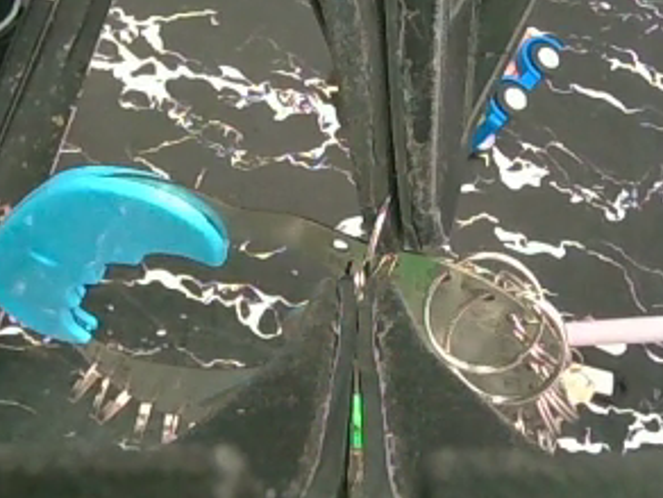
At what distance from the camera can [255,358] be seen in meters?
0.502

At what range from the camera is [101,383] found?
1.543 feet

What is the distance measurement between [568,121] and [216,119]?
0.860 ft

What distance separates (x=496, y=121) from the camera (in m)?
0.552

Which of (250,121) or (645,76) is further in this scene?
(645,76)

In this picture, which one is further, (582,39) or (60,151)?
(582,39)

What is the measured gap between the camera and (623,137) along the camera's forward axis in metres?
0.654

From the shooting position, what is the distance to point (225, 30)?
579mm

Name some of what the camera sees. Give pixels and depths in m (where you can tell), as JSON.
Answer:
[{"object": "keyring", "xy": [493, 319]}, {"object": "light-blue tag", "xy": [98, 246], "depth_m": 0.186}, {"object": "key", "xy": [357, 405], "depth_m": 0.095}]

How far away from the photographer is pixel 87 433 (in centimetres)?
46.1

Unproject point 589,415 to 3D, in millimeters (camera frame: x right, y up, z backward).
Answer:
(160, -102, -555)

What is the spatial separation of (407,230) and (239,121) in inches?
16.61

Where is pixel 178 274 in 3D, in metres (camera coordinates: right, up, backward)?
(-0.086, -0.013, -0.507)

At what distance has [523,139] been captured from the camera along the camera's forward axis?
62.4 centimetres

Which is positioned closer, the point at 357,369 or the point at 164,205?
the point at 357,369

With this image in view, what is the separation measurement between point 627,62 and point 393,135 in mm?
601

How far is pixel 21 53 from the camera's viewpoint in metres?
0.533

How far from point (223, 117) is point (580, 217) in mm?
254
